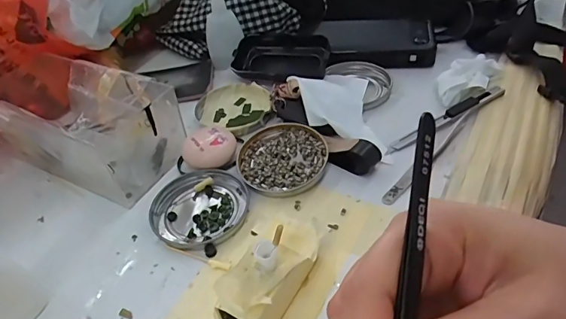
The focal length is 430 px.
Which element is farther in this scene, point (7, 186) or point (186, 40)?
point (186, 40)

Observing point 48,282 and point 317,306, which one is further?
point 48,282

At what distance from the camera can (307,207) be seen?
35.0 cm

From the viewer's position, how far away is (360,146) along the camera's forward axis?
0.371m

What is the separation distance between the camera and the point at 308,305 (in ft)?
0.939

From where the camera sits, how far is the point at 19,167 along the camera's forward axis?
1.397ft

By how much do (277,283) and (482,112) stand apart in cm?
26.5

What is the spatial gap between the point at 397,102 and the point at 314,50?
0.111m

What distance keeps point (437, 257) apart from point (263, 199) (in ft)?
0.731

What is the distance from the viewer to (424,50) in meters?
0.466

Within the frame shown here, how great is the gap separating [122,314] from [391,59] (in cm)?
36.7

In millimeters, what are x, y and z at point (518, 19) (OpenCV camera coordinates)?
(276, -164, 507)

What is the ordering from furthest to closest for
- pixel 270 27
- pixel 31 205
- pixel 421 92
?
pixel 270 27 → pixel 421 92 → pixel 31 205

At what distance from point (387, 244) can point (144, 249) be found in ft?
0.779

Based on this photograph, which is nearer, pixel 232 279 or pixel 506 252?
pixel 506 252

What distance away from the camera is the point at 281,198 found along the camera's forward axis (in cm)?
35.8

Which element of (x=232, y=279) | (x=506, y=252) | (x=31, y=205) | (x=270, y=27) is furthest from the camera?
(x=270, y=27)

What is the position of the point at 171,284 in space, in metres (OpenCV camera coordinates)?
(-0.080, 0.090, 0.311)

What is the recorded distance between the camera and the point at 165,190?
375 mm

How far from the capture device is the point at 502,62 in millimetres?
452

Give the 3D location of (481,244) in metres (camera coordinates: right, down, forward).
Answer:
(0.069, 0.029, 0.150)

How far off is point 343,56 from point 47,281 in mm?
356

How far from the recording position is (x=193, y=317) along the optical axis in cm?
29.1
